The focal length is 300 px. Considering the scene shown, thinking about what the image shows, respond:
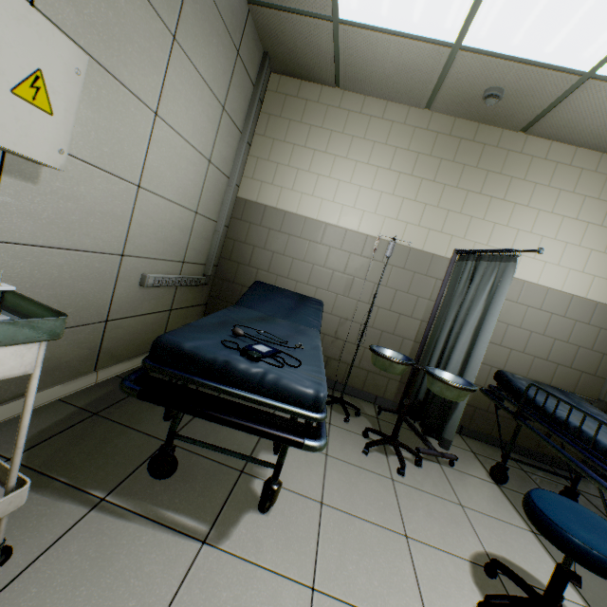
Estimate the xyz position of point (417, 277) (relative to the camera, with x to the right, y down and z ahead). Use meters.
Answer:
(1.29, -0.29, 3.43)

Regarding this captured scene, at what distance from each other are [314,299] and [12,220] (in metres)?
2.24

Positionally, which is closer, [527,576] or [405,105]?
[527,576]

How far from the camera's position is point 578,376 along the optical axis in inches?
129

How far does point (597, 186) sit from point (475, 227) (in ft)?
4.01

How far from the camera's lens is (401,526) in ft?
5.81

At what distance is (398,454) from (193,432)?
5.03 feet

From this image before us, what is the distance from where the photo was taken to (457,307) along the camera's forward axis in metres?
2.85

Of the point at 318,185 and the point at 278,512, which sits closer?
the point at 278,512

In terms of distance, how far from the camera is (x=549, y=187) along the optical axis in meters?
3.19

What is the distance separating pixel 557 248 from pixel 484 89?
1784mm

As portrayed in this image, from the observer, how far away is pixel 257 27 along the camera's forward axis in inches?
113

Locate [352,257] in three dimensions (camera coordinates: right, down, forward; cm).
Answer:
(56, -53, 351)

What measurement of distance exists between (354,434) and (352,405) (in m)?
0.40

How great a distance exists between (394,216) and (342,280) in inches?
35.8

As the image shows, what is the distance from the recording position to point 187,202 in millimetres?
2686

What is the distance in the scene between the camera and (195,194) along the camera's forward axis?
9.11 ft

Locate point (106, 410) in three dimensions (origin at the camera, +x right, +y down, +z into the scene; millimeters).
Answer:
(-1290, 699, 1989)

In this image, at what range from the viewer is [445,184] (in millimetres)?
3322

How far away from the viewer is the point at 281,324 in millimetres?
2244

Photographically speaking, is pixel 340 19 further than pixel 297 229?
No

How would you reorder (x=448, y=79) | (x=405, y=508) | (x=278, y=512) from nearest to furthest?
(x=278, y=512), (x=405, y=508), (x=448, y=79)

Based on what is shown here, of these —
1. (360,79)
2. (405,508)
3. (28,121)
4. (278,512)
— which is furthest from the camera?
(360,79)
